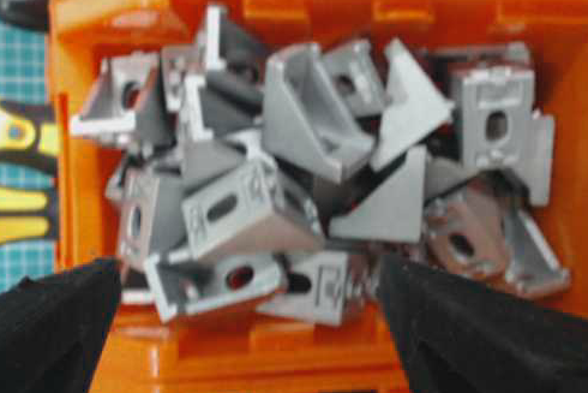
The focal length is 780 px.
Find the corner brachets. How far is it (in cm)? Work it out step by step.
Pixel: (301, 118)
Edges: (271, 63), (343, 182)
Size in the image = √((343 - 271)² + (182 - 63)²) = 139 px
Real size ≈ 3.9 cm
Depth = focal length · real size / size in the image = 780 · 3.9 / 139 = 21.9 cm
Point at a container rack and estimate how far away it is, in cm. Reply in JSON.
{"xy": [249, 361], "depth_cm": 20.7}
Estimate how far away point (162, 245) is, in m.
0.225
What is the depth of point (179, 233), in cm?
22.9
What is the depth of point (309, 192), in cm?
23.3
